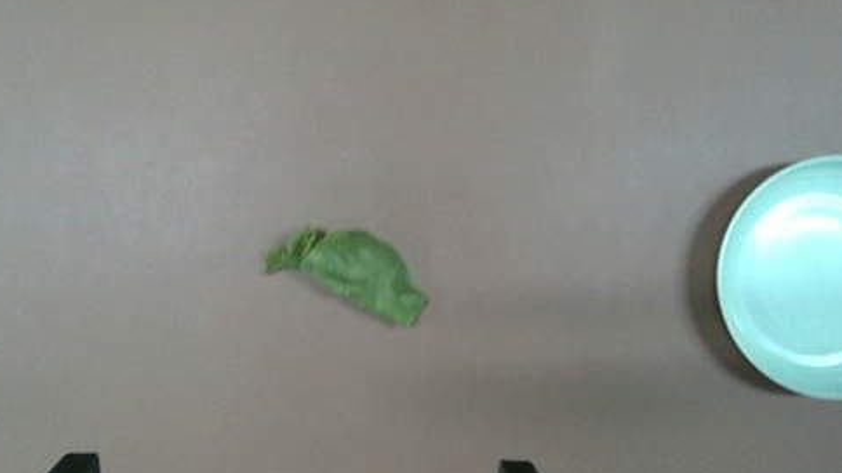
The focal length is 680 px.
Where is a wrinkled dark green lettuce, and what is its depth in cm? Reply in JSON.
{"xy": [352, 273], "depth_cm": 55.4}
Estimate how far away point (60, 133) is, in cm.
57.3
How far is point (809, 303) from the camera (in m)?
0.565
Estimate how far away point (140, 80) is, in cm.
57.2
